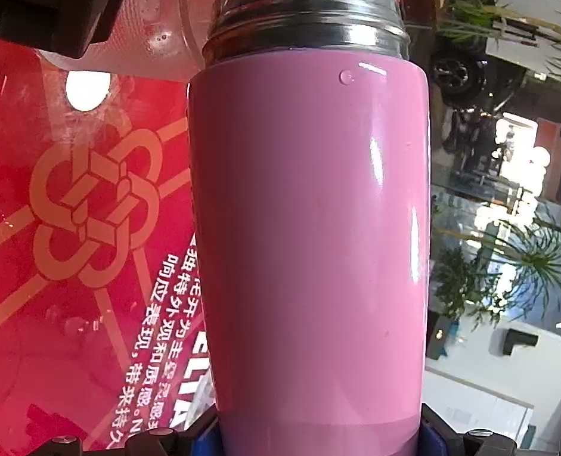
From the camera's point of view, is the spot at x=176, y=248 or the spot at x=460, y=372 farther away? Tell me briefly.
It's the spot at x=460, y=372.
Report the depth value at the spot at x=279, y=42. Tell me briefly.
The depth is 2.8 inches.
In three-dimensional space, how far apart are the spot at x=279, y=42 and the spot at x=176, y=248? Tell me briefly.
Around 8.1 inches, point to point.
Range to the spot at x=498, y=45? Tell me briefly.
Depth: 95.4 inches.
Estimate how far from the lens the spot at x=90, y=344 is. Tell me briefly.
Approximately 8.4 inches.
how far away is the spot at x=468, y=338 from the camera in this shot
Tell me briefly.
Estimated at 116.5 inches.
